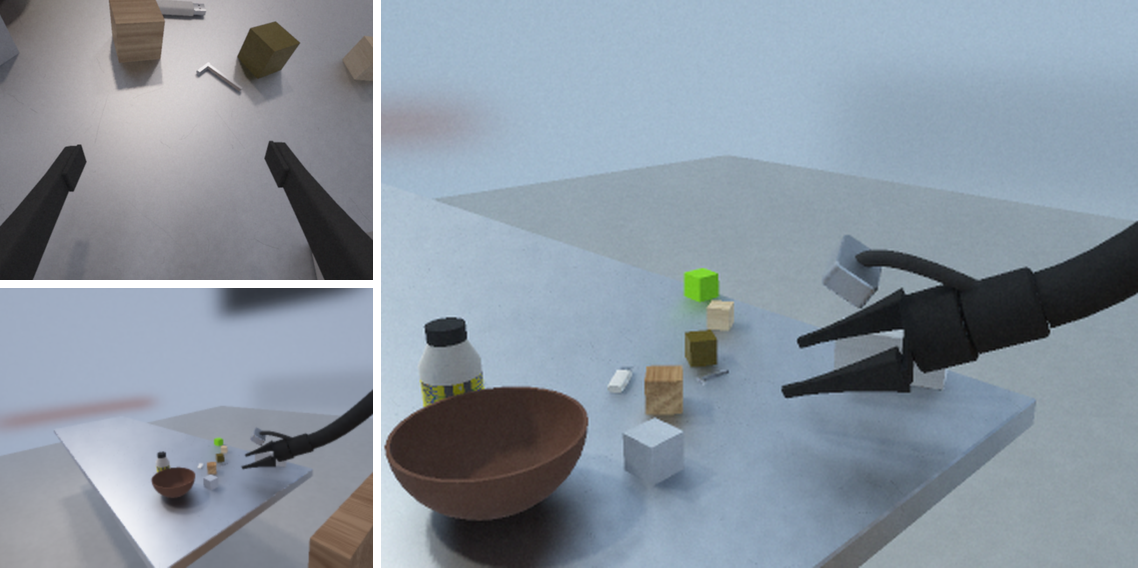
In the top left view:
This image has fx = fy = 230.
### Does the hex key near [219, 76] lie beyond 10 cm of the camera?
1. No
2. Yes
2

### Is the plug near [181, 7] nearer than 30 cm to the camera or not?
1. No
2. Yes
2

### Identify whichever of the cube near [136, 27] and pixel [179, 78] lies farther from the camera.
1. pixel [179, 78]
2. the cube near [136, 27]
1

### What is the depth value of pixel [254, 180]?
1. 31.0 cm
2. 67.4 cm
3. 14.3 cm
3

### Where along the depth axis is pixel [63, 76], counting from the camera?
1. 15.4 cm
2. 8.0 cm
1

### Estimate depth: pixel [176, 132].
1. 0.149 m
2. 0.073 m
1

